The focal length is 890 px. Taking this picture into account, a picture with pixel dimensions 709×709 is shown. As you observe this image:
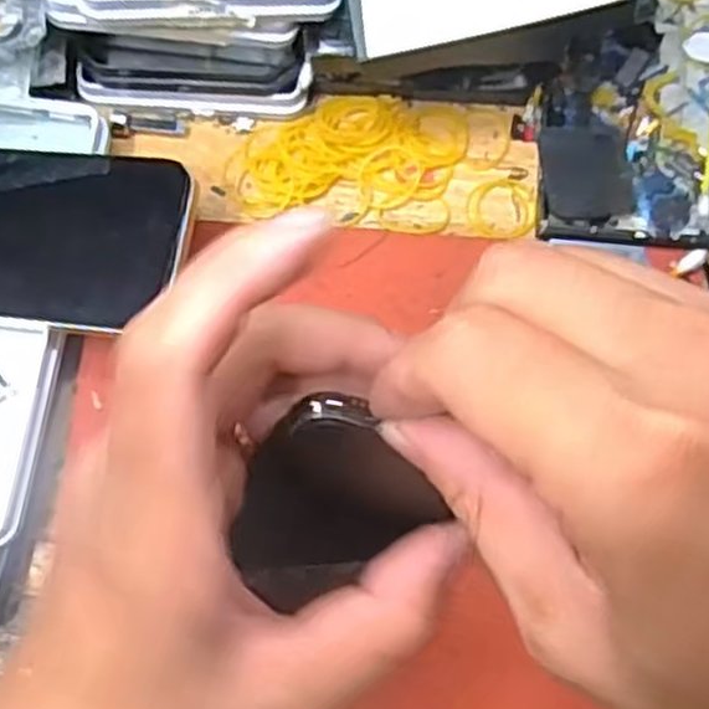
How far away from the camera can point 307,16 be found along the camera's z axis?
1.162ft

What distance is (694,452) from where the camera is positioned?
0.144 m

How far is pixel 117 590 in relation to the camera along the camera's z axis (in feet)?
0.619

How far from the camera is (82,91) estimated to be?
0.395m

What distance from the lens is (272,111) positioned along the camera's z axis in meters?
0.394

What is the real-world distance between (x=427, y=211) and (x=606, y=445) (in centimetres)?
25.4

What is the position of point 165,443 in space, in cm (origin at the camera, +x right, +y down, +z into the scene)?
(-3.8, 1.9, 17.9)

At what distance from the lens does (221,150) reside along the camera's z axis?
398 mm

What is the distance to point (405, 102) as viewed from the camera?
0.404 m

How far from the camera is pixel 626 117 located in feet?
1.302

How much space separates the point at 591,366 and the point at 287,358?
81mm

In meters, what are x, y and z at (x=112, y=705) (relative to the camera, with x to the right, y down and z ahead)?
(-0.056, 0.081, 0.199)

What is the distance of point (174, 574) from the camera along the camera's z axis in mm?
186

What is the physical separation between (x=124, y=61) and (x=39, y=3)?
5.2cm

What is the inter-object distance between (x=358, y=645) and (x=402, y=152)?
0.236 metres

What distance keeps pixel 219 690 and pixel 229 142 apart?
26.2 centimetres

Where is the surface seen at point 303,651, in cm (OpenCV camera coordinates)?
(-1.2, 7.2, 20.9)

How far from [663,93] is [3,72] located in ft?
0.913
